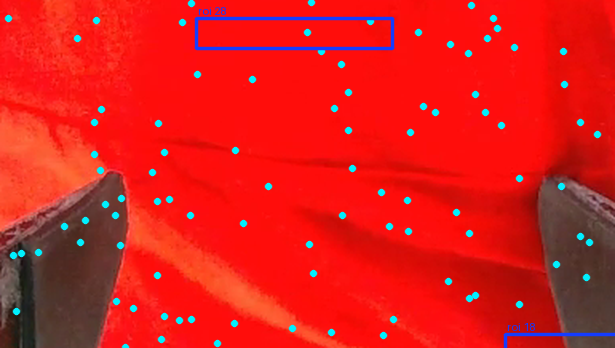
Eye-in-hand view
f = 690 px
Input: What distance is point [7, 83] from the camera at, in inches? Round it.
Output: 6 inches
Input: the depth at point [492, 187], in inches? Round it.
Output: 6 inches
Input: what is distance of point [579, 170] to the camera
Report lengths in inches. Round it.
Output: 6 inches
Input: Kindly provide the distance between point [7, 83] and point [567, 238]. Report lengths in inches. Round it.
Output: 5 inches
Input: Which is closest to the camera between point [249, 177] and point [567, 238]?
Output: point [567, 238]
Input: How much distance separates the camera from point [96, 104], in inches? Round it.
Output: 6 inches
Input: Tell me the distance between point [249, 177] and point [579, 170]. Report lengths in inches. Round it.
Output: 3 inches
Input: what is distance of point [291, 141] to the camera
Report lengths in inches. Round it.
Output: 6 inches
